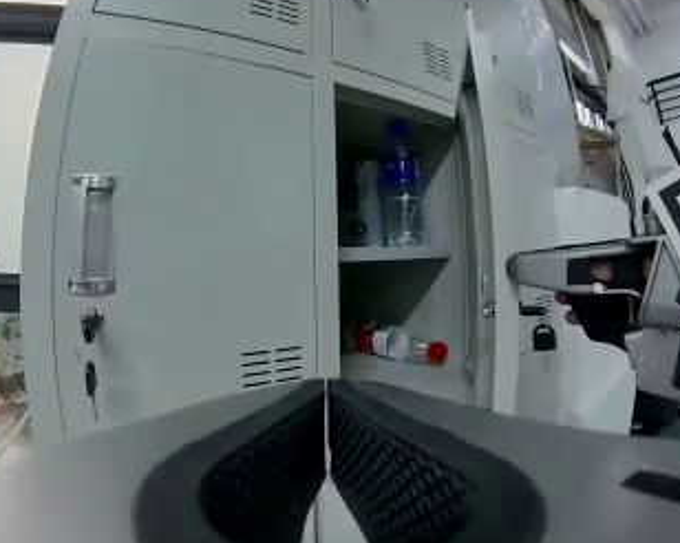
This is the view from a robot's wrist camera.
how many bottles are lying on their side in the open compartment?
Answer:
One
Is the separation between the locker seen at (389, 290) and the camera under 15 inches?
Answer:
No
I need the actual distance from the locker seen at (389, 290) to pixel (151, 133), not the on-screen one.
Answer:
21.7 inches
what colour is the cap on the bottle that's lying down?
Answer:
Red
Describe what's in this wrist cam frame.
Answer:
A gripper faces a grey metal locker unit with one compartment open, showing plastic bottles on two shelves, and a gloved hand and other equipment on the right.
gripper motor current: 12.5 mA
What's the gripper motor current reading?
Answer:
12.5 mA
